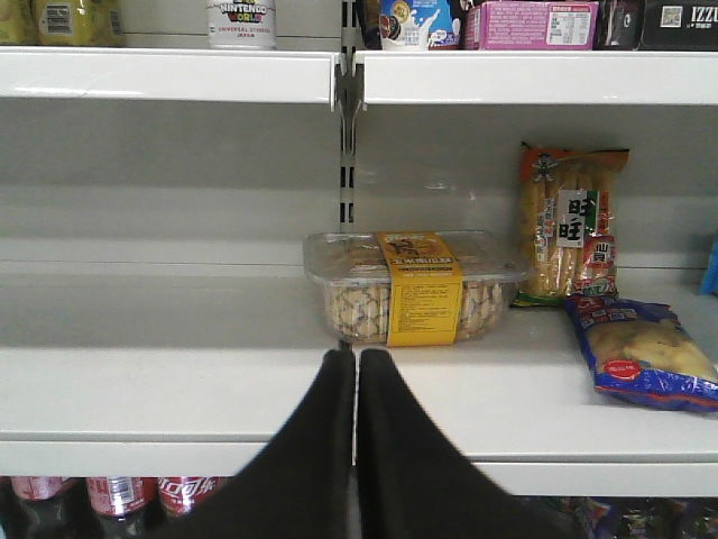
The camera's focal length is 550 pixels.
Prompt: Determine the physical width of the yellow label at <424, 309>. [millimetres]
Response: It measures about 71 millimetres.

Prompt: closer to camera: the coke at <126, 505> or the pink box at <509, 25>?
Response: Going with the pink box.

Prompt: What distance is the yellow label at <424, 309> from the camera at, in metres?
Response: 0.565 metres from the camera.

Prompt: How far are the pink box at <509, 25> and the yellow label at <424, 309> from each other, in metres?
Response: ~0.277 metres

